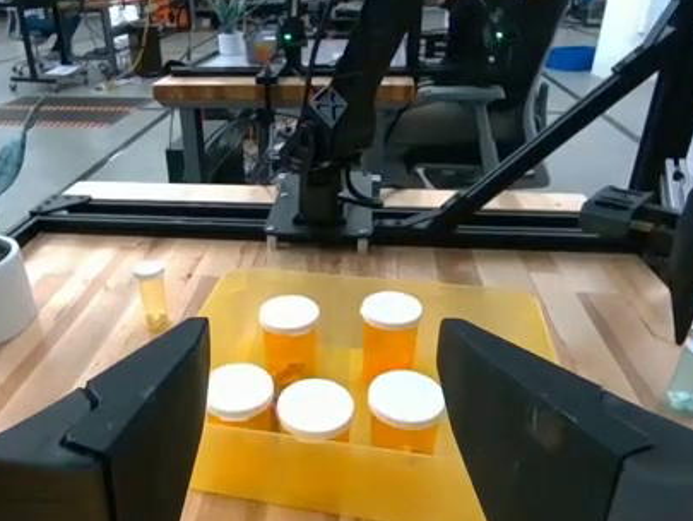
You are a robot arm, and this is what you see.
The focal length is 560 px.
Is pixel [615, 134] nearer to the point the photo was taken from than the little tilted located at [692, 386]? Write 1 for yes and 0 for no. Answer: 0
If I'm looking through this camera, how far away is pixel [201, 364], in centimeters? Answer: roughly 9.3 centimeters
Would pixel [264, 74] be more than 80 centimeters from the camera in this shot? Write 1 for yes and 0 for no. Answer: 1
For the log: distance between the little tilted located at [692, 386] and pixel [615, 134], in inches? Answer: roughly 147.1 inches
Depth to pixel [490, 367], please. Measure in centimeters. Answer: roughly 8.9 centimeters
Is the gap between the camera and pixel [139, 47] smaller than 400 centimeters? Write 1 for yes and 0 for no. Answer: 0
